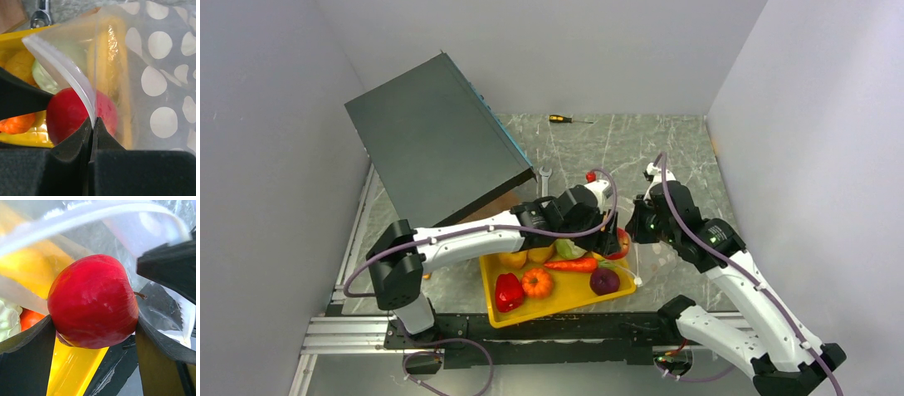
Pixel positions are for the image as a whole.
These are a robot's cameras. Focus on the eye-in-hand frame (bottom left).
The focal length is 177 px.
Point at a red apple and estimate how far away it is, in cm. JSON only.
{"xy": [91, 294], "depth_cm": 11.4}
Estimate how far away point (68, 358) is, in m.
0.300
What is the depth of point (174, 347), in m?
0.083
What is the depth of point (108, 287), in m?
0.115
